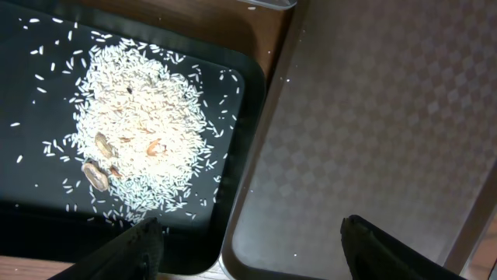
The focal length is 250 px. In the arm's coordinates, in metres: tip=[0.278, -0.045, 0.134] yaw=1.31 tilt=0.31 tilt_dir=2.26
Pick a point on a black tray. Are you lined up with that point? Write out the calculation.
Black tray: at (50, 233)
Where the gripper would land: (220, 146)
Gap right in the picture ≈ -0.144 m
Gap up in the picture ≈ -0.068 m
Picture right, in the arm's axes = (cos(yaw), sin(yaw)) = (cos(1.31), sin(1.31)) = (0.258, 0.966)
Picture up, in the arm's axes = (-sin(yaw), cos(yaw)) = (-0.966, 0.258)
Move = gap right * picture right + gap up * picture up = -0.144 * (0.258, 0.966) + (-0.068) * (-0.966, 0.258) = (0.029, -0.157) m
Goal = tip + move = (0.278, -0.045) + (0.029, -0.157) = (0.307, -0.202) m
Distance to move = sqrt(0.029^2 + (-0.157)^2) = 0.160 m
Lined up (within 0.02 m)? 0.160 >= 0.02, so no
